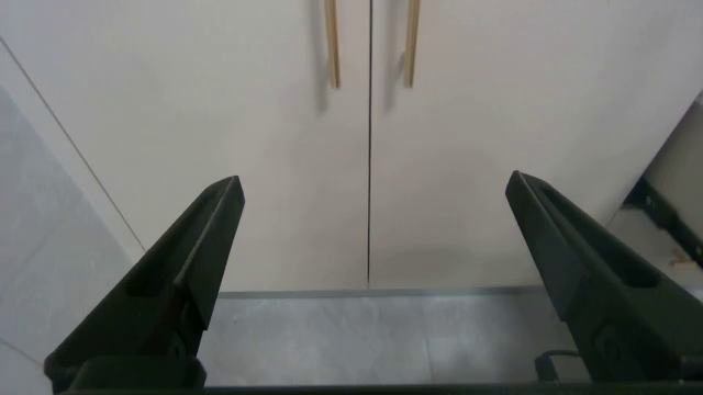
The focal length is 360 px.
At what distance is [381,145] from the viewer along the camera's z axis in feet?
1.50

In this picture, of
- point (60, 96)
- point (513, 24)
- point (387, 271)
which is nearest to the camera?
point (513, 24)

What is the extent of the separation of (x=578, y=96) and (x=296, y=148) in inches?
13.52

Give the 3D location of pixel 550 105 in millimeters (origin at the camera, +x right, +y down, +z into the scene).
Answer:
(238, -115, 421)

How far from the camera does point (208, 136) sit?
1.473 feet

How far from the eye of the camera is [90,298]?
1.856 feet

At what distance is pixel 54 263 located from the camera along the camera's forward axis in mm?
506

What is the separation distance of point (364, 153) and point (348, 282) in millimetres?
303

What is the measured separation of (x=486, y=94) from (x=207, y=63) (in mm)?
313

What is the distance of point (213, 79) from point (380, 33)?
189 millimetres

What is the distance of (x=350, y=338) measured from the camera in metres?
0.75

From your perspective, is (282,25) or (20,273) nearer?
(282,25)

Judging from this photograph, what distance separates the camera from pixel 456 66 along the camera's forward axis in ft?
1.26

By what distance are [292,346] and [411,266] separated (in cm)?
31.0

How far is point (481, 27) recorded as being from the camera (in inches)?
14.09

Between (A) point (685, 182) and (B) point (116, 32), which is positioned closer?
(B) point (116, 32)

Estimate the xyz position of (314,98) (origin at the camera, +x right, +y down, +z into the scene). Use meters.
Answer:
(-0.040, -0.120, 0.412)

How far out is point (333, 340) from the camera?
0.75 metres

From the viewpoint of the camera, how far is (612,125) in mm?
442

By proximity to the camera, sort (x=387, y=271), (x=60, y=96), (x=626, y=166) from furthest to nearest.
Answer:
(x=387, y=271), (x=626, y=166), (x=60, y=96)

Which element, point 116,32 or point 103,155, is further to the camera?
point 103,155

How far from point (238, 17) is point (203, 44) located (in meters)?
0.05

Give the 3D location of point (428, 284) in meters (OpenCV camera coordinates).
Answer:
(0.152, 0.159, 0.689)
